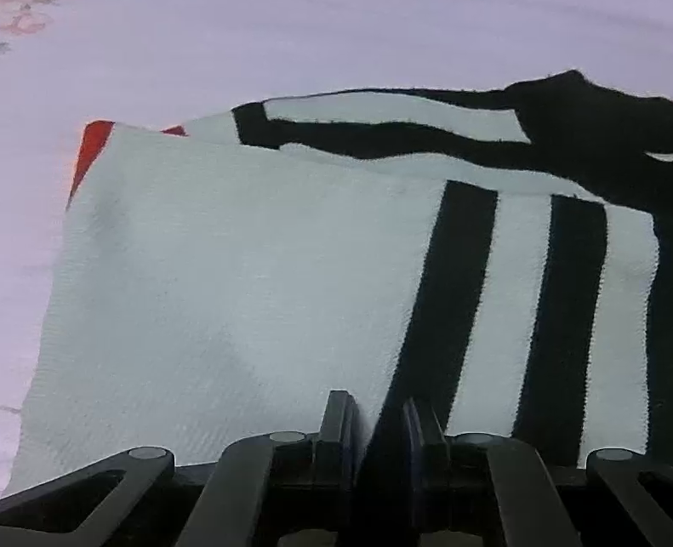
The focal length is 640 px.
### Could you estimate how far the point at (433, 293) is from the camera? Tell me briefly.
18.3 cm.

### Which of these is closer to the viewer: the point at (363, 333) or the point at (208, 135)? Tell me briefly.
That's the point at (363, 333).

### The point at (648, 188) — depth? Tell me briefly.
Depth: 23.7 cm.

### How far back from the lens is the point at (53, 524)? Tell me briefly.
I'd say 7.9 cm.

